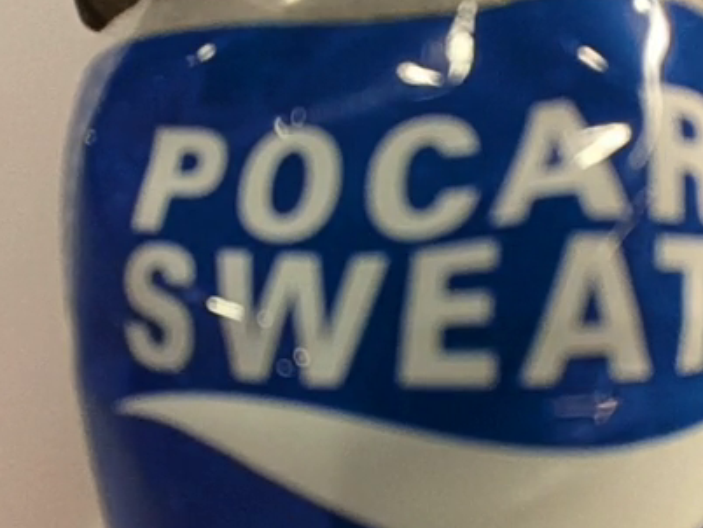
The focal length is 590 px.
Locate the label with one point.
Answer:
(427,331)

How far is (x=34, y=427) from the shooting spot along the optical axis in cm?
53.2

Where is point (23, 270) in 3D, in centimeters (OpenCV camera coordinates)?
(-34.0, 0.4, 54.7)

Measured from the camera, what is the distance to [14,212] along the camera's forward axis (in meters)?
0.542

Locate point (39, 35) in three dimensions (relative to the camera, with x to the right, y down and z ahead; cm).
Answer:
(-35.5, -25.0, 56.7)

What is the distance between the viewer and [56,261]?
0.584 meters

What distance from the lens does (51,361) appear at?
0.564 m

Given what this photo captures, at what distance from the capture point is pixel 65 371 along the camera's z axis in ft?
1.898

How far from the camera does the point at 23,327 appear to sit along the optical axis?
0.539 metres

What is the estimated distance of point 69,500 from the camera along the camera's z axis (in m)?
0.550

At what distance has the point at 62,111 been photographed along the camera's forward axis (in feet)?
1.961

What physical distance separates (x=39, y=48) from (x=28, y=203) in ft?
0.571
